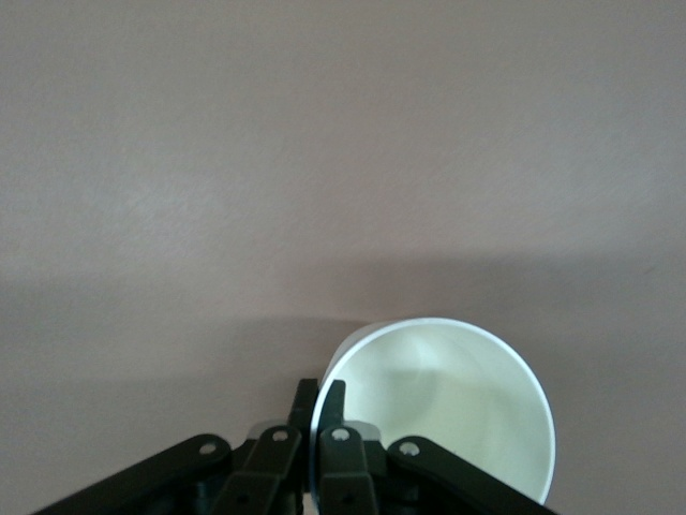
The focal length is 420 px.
> Looking at this photo, what's the depth of point column 152, row 275? Answer in a sentence.
It's 21 cm away.
> In this picture, how far from the camera is the cup wall seen at column 450, row 392? Answer in a sentence. Answer "skip" if you can't see it.
The cup wall seen at column 450, row 392 sits about 20 cm away.
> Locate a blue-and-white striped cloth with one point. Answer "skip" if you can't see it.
skip
> distance from point column 361, row 123 to point column 307, row 369? Answer in a sentence.
It comes to 13 cm.
